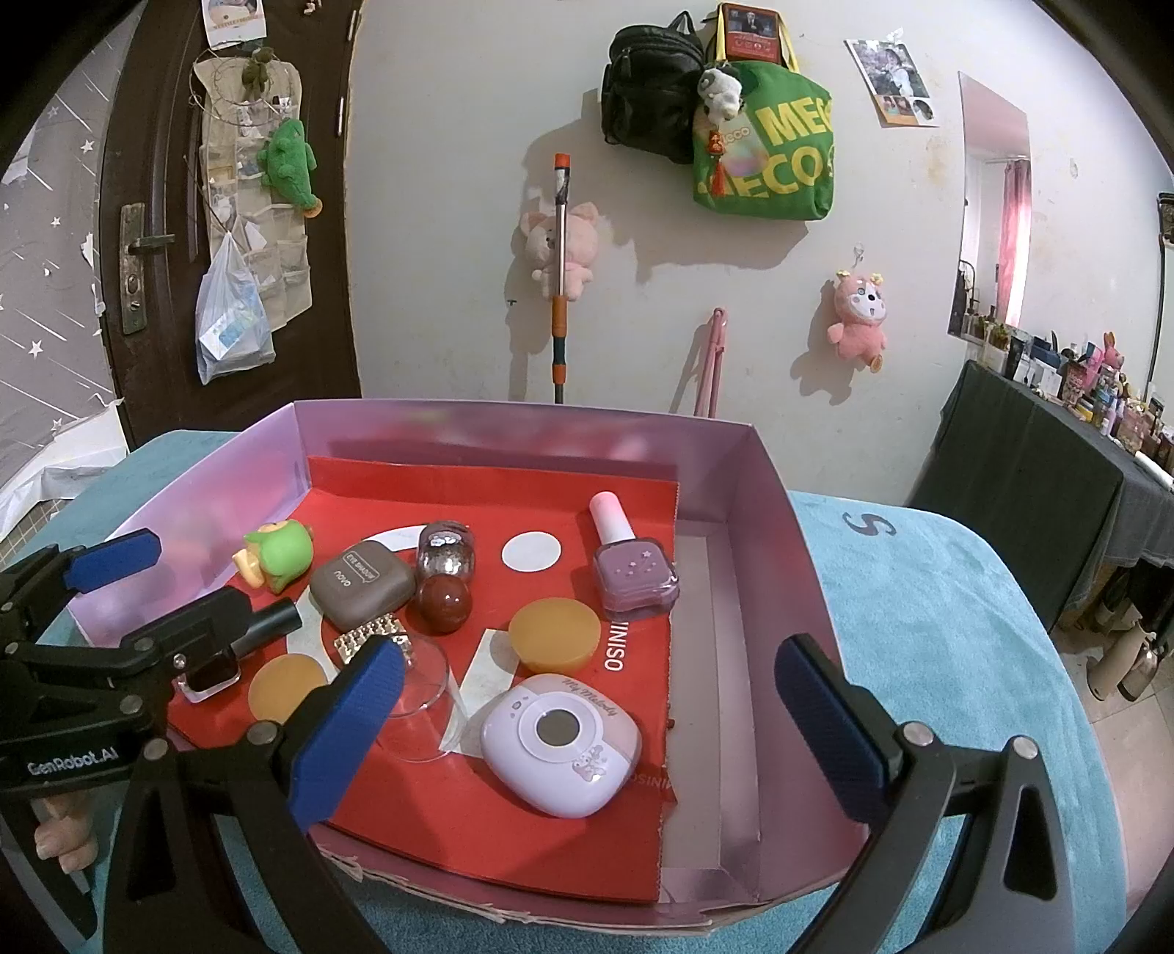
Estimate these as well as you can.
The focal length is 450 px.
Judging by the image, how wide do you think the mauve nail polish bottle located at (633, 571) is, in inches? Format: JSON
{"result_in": 1.3}

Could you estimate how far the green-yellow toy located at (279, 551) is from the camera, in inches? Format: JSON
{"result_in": 7.6}

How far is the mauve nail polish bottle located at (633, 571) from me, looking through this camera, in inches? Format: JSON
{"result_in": 7.9}

